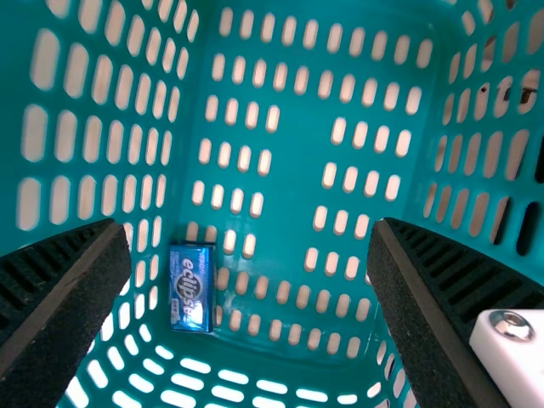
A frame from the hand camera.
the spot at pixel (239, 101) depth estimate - 284 millimetres
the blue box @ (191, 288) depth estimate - 284 millimetres
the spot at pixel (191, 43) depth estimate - 261 millimetres
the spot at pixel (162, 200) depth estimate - 268 millimetres
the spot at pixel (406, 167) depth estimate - 276 millimetres
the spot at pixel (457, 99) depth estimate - 232 millimetres
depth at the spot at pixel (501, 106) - 186 millimetres
